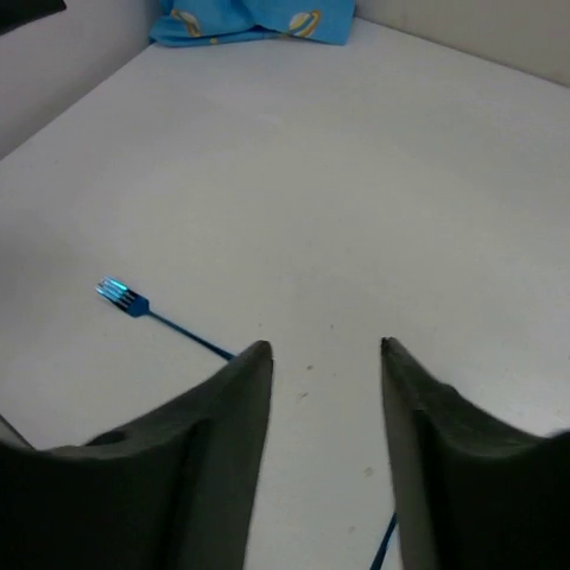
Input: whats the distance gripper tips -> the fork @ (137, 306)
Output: about 15.8 inches
